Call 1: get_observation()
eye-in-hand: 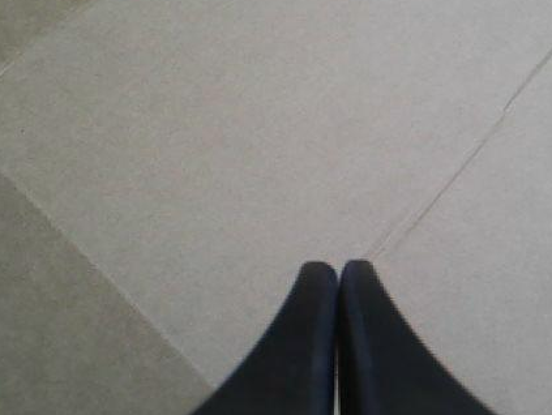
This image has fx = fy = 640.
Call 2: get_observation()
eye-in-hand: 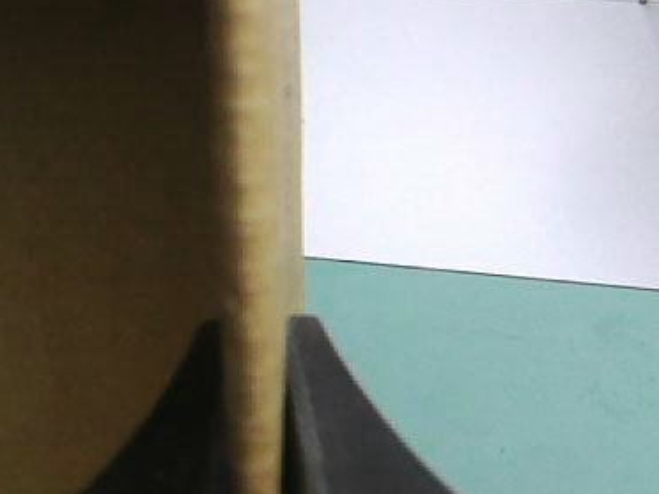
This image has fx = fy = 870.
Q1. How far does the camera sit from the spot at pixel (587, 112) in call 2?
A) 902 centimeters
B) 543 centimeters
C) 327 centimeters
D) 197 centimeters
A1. D) 197 centimeters

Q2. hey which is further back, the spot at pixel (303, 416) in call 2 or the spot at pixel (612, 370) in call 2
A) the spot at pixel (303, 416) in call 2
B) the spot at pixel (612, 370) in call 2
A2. B) the spot at pixel (612, 370) in call 2

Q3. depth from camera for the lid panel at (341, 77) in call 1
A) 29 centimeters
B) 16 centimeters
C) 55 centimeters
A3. A) 29 centimeters

